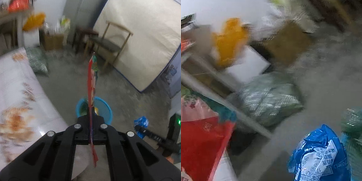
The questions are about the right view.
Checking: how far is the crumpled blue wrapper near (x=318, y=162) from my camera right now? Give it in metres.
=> Depth: 0.081 metres.
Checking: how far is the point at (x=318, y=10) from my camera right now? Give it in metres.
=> Depth: 1.474 metres.
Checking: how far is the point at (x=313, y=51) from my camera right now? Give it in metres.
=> Depth: 1.411 metres.
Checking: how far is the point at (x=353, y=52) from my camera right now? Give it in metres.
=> Depth: 1.040 metres.
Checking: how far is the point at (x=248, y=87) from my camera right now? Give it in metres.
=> Depth: 1.267 metres.
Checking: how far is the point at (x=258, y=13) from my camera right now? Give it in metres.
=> Depth: 2.069 metres.
